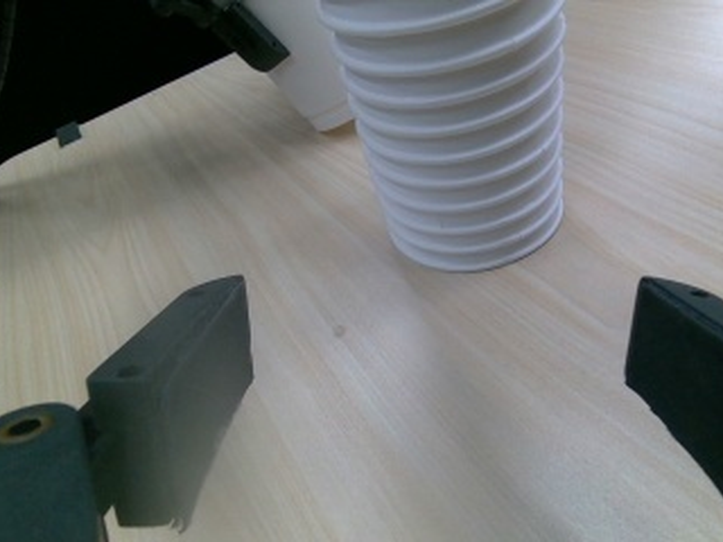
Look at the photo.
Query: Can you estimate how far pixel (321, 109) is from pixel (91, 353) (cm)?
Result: Approximately 19.2 centimeters.
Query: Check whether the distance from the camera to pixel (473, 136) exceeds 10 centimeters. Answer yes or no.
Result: yes
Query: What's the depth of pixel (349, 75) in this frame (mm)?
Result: About 184 millimeters from the camera.
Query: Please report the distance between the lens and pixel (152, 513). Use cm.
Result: The depth is 7.1 centimeters.
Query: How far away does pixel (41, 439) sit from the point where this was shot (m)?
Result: 0.061 meters.
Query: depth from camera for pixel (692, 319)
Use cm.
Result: Looks like 7.6 centimeters.
